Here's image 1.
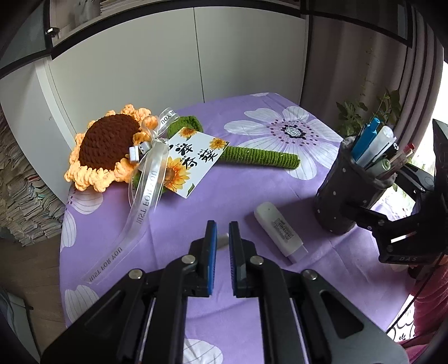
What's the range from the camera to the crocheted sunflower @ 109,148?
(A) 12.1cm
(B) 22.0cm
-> B
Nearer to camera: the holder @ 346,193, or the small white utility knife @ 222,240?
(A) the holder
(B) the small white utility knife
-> A
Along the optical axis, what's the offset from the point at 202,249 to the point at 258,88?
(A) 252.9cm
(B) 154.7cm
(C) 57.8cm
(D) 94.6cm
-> C
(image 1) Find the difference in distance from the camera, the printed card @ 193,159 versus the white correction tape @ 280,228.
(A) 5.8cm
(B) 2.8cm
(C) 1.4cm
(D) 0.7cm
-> A
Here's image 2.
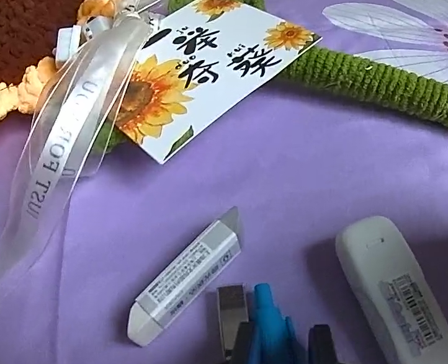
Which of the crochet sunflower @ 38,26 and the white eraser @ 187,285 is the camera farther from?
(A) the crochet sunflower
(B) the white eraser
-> A
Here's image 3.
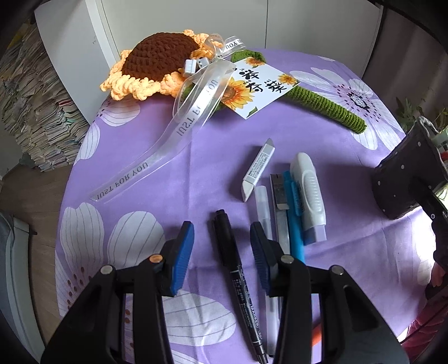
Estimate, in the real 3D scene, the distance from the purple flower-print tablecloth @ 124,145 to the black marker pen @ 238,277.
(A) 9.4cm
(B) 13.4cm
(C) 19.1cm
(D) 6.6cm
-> C
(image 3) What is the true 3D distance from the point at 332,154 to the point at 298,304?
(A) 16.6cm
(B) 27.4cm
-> A
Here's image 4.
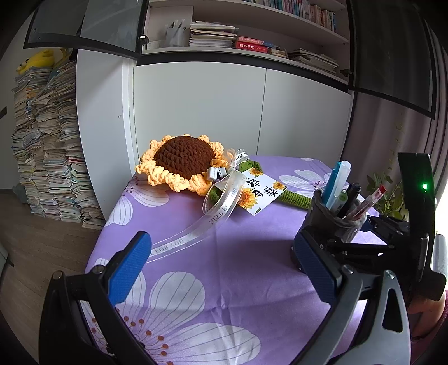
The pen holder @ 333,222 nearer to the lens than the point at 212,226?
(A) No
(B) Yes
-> B
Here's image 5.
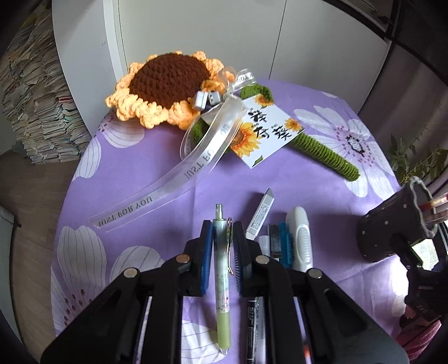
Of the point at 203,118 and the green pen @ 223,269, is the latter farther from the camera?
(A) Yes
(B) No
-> B
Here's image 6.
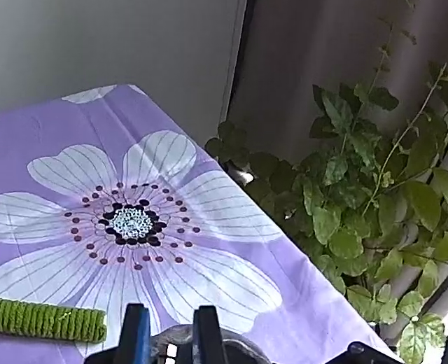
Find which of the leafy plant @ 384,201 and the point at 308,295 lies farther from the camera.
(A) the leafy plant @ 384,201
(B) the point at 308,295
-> A
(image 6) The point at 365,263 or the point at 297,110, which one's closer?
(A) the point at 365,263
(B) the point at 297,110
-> A
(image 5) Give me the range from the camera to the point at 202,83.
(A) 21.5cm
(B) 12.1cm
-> A
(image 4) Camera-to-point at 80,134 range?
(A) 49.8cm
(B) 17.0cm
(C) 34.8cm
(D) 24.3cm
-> A
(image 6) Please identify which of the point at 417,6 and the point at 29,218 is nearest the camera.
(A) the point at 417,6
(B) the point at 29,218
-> B
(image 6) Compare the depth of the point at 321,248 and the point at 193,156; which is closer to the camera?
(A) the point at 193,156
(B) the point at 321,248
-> A
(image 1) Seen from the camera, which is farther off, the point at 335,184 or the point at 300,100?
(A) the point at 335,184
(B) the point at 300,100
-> B
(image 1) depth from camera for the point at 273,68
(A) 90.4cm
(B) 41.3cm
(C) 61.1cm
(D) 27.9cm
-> C
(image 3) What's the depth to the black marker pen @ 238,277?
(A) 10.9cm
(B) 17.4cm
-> A
